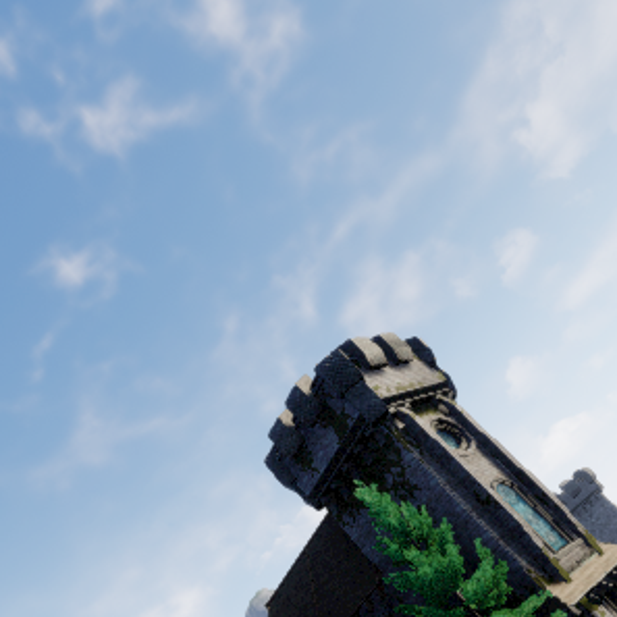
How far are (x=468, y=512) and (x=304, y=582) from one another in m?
13.7

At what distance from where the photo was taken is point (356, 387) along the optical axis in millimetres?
29464

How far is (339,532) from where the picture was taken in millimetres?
33688

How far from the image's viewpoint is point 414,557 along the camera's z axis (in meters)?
20.4

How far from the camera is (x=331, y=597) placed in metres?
32.4

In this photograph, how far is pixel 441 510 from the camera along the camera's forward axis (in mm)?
27114

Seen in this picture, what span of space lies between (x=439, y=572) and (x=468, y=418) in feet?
40.4

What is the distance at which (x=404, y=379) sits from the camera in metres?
31.7

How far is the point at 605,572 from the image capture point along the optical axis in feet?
83.8

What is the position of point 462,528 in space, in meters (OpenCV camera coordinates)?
(6.45, 9.23, 26.46)

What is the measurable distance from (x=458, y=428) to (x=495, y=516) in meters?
5.32

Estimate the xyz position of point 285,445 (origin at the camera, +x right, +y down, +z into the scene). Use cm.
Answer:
(-105, 685, 3169)

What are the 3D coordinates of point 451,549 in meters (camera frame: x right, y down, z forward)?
(4.58, 7.66, 19.98)

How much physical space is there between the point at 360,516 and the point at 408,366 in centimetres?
774

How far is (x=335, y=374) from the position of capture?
29538mm

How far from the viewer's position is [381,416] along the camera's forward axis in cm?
2890

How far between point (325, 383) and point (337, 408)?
1299 millimetres
